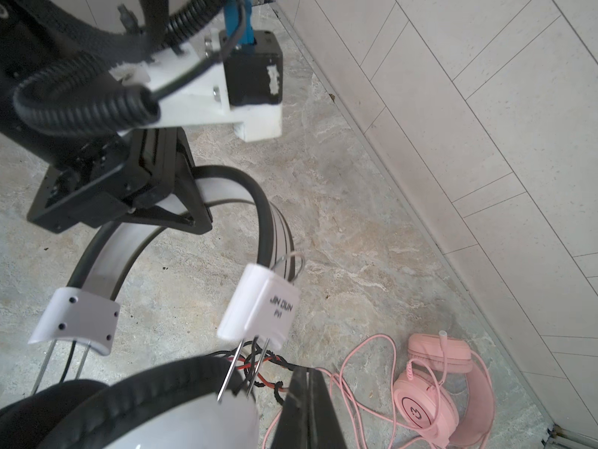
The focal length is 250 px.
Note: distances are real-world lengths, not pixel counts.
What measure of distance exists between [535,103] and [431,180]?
0.201 m

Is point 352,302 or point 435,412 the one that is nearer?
point 435,412

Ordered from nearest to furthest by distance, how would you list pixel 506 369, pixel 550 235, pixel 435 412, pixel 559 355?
pixel 435 412
pixel 550 235
pixel 559 355
pixel 506 369

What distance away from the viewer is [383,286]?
499 mm

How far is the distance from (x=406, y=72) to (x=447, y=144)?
0.148m

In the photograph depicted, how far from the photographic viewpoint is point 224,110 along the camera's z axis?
139 millimetres

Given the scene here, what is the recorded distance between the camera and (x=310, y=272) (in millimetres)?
463

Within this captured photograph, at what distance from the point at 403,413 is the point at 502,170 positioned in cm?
42.2

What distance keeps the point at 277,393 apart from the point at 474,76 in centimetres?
56.1

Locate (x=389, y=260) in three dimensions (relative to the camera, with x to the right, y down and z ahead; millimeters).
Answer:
(190, 74, 520)

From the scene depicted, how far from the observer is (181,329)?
380 millimetres

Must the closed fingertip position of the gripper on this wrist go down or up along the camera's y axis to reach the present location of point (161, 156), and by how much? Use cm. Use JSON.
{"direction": "up", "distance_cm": 9.5}

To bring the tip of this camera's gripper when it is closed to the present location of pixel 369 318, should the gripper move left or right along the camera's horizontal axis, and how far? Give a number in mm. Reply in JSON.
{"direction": "right", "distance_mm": 134}

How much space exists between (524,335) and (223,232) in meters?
0.655

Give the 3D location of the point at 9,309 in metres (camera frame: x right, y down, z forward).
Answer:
(-0.379, 0.103, 0.334)

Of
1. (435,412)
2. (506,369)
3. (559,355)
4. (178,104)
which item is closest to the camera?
(178,104)

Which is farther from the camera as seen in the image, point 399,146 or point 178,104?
point 399,146

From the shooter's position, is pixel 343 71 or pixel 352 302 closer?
pixel 352 302

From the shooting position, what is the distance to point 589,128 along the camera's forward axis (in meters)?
0.326

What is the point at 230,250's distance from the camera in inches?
17.15

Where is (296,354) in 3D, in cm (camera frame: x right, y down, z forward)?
(-0.4, 20.6, 41.5)

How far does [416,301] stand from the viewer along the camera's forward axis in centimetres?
51.1

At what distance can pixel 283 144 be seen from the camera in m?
0.528

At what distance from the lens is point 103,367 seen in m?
0.341

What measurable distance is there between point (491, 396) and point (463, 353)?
147 mm

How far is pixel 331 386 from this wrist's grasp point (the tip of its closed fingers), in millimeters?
388

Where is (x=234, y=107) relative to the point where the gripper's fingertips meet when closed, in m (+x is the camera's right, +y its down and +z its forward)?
(-0.036, -0.115, 0.050)
